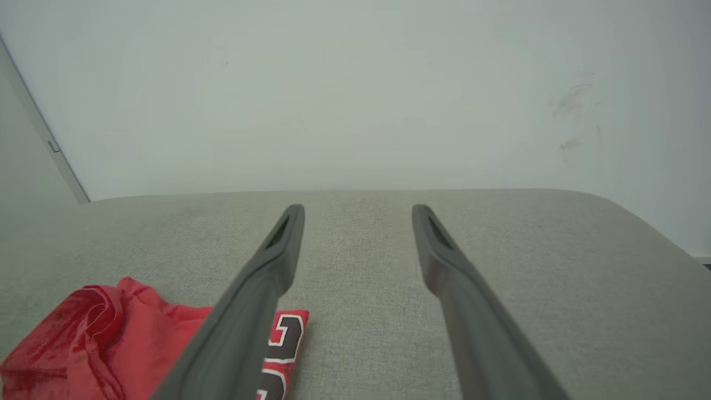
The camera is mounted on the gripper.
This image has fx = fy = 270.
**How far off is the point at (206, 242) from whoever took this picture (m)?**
0.373 m

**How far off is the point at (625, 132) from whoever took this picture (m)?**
0.533 m

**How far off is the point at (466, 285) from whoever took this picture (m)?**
0.074 m

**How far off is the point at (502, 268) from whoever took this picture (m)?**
0.283 m

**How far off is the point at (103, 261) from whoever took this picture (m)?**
0.358 m

